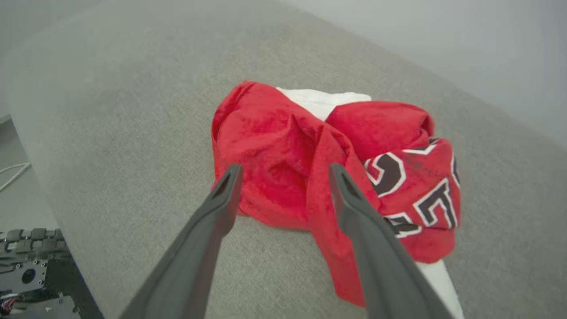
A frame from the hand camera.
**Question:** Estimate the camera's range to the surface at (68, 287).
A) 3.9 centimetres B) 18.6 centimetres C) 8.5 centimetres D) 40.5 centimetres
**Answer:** B

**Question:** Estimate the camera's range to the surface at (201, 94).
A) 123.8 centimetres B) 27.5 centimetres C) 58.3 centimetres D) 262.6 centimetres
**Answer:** B

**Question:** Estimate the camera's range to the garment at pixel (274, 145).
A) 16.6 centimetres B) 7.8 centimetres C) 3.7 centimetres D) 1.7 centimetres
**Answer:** A

